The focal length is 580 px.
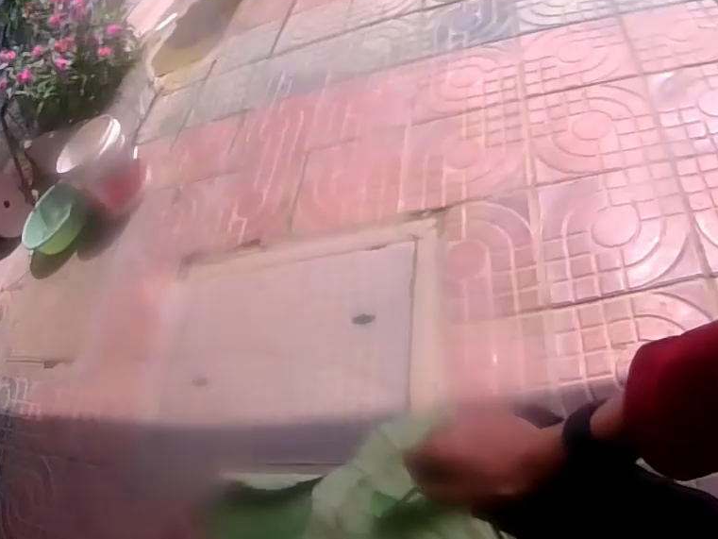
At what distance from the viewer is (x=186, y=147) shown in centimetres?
209.5

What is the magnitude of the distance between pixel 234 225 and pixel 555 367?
104.7 centimetres

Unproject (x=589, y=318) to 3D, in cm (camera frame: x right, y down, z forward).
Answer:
(42.9, 10.0, 103.4)

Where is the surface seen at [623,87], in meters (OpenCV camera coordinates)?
(0.700, -0.482, 1.380)

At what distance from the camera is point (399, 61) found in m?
1.840

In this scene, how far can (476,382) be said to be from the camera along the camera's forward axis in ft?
3.448

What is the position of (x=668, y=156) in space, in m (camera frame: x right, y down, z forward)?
(0.707, -0.251, 1.177)

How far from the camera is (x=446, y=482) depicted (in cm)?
43.9

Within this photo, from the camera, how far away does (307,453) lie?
1119 mm

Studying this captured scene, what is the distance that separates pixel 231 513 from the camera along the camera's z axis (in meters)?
1.096

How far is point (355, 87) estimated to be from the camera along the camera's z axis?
1.838m

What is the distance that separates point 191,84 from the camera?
2.430 metres

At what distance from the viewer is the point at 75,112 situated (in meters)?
2.388

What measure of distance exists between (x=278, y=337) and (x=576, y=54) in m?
1.152

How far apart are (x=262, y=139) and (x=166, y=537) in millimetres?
1254

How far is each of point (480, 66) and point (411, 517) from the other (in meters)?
1.295
